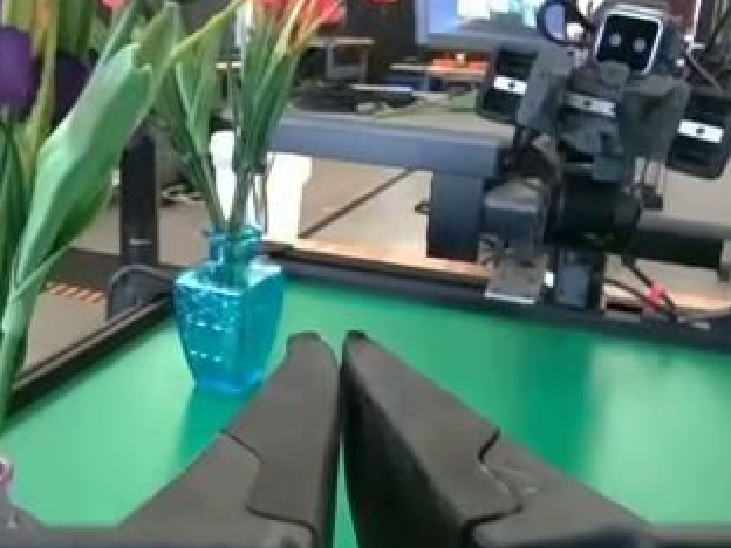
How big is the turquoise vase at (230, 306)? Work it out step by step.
Physical size ~ 12.4 cm
Opposite edges: (230, 235), (230, 394)
Apparent size = 394 - 235 = 159 px
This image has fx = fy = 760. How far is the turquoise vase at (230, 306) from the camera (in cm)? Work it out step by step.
Distance = focal length * physical size / apparent size = 760 * 12.4 / 159 = 59.3 cm
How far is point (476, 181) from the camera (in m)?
1.06
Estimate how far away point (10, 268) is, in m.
0.22
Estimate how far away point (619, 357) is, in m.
0.68
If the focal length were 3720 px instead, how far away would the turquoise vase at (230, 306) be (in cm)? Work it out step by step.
Distance = focal length * physical size / apparent size = 3720 * 12.4 / 159 = 290.1 cm
